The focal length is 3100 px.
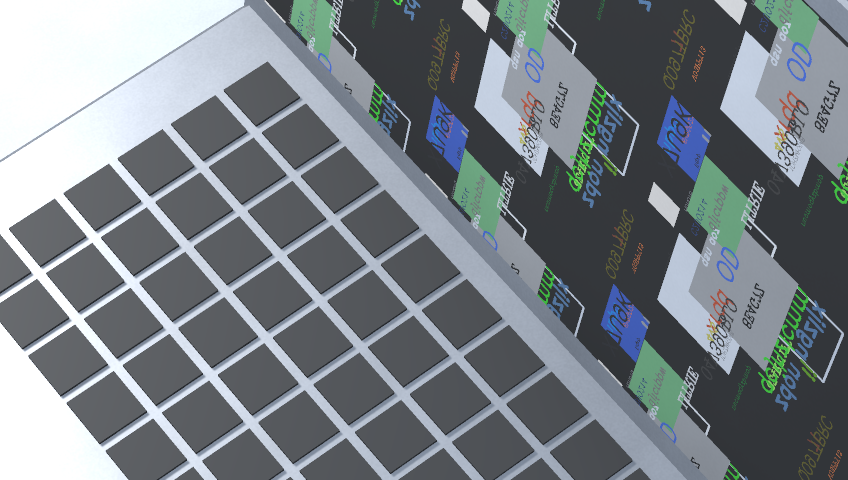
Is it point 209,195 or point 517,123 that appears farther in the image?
point 209,195

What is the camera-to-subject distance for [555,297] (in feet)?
2.808

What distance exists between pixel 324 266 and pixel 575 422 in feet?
0.282

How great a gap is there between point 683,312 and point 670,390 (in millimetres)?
31

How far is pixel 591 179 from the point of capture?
32.08 inches

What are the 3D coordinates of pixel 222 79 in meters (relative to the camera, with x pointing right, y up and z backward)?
(-0.059, 0.047, -0.914)

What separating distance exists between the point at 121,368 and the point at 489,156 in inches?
4.67

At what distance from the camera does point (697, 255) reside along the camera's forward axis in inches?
31.10

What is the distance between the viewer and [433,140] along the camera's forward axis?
2.863 ft

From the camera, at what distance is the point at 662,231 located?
79.8 cm

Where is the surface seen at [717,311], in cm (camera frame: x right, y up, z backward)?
(7.5, -1.8, -79.4)

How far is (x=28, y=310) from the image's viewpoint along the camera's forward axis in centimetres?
87.4

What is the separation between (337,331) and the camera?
868 millimetres

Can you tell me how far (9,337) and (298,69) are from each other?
0.392 ft

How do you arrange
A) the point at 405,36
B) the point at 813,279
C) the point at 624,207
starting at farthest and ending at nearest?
the point at 405,36 > the point at 624,207 > the point at 813,279

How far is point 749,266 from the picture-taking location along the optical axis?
77.3 cm

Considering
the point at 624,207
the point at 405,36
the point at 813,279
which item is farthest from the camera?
the point at 405,36

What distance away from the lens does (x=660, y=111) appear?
2.544 ft

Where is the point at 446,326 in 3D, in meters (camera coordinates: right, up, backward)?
(0.006, -0.024, -0.868)

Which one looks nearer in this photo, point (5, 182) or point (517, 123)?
point (517, 123)

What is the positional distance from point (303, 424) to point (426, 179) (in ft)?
0.272

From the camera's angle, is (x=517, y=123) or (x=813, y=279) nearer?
(x=813, y=279)

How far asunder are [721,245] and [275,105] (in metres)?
0.179
